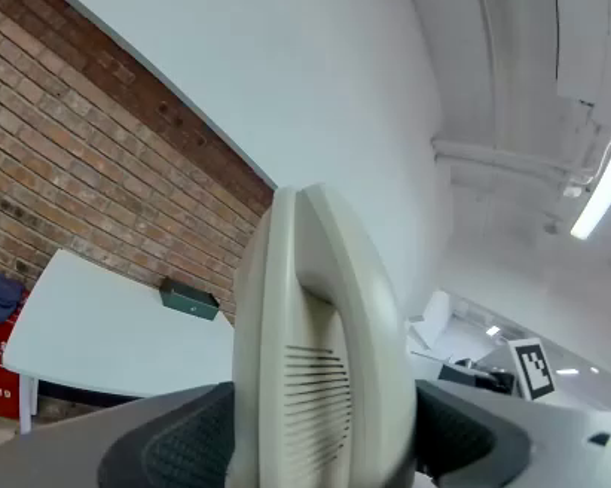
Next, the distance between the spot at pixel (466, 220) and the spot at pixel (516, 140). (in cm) around 156.9 cm
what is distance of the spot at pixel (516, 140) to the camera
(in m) around 1.432 m
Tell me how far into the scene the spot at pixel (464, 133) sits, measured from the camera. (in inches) around 69.6 in
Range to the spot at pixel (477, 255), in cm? around 270.6 cm
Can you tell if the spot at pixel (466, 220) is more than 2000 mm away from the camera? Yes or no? yes
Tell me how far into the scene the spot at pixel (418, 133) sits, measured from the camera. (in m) around 1.611 m
